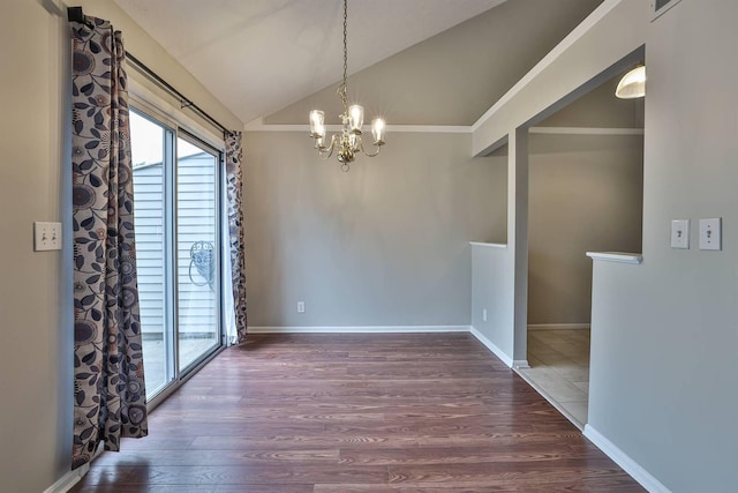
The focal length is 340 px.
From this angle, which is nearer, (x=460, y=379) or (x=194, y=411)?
(x=194, y=411)

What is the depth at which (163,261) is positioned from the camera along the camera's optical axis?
8.55 feet

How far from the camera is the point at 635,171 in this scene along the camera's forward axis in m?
4.27

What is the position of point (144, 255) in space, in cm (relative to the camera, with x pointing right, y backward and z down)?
(-159, -242, 7)

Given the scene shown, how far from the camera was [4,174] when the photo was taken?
4.42ft

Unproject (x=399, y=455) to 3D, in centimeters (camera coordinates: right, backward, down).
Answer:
(17, -188, 115)

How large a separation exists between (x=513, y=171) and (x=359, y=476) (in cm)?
268

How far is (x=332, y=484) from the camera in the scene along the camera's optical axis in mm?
1674

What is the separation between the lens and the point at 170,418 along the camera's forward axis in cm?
227

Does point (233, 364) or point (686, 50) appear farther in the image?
point (233, 364)

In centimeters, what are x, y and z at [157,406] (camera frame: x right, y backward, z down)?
(-150, -242, 113)

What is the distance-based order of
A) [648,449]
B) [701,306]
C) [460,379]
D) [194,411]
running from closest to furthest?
[701,306]
[648,449]
[194,411]
[460,379]

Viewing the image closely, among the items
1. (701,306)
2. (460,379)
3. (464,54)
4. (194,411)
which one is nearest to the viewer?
(701,306)

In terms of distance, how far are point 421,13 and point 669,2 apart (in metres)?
2.19

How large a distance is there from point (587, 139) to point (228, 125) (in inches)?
166

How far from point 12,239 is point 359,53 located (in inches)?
127

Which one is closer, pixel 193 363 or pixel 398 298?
pixel 193 363

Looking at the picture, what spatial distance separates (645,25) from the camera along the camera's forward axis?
164 cm

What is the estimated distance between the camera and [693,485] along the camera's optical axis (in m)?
1.41

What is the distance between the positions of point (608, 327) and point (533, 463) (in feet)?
2.80

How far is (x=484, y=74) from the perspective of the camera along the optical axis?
3.91 meters

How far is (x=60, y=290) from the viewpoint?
1612mm

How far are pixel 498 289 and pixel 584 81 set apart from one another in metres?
1.97
